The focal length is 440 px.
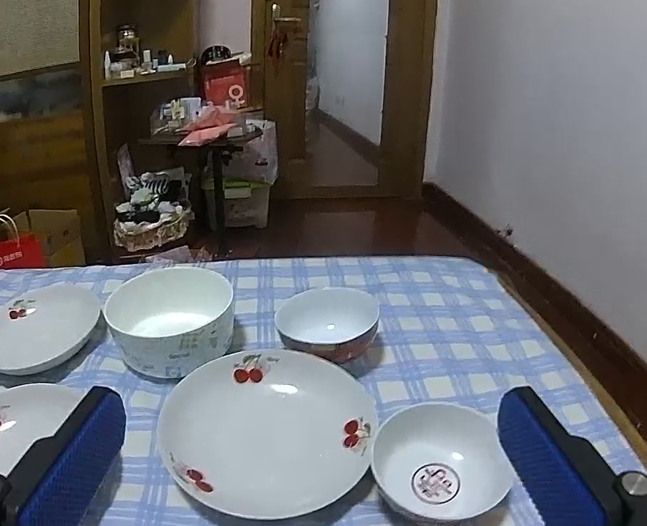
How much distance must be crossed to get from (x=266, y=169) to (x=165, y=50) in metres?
0.64

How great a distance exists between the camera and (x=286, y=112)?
2.07 meters

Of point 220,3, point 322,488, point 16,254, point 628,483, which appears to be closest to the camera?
point 628,483

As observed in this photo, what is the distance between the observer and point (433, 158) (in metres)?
2.33

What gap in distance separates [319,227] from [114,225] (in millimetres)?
910

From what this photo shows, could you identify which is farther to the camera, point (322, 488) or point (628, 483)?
point (322, 488)

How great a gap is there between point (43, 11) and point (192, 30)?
1.959 ft

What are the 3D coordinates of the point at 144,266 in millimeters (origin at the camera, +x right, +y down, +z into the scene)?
(-285, 6, 664)

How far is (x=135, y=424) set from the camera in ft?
1.22

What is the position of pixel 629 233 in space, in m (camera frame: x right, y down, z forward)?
(0.878, -0.083, 1.041)

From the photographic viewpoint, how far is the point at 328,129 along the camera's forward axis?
2200 mm

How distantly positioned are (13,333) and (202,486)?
37.6cm

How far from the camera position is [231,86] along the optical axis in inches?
70.58

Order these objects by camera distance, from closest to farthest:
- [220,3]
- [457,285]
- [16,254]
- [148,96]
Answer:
1. [457,285]
2. [16,254]
3. [148,96]
4. [220,3]

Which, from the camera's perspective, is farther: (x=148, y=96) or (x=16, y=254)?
(x=148, y=96)

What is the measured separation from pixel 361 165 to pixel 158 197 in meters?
1.18

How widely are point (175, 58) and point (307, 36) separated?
695 millimetres

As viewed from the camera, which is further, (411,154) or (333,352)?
(411,154)

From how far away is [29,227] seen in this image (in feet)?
4.42

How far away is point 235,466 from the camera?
0.34 meters

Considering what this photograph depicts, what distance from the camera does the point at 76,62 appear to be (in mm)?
1235

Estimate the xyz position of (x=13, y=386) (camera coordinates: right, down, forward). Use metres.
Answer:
(-0.353, 0.143, 0.399)

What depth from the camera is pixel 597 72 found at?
1.07 m
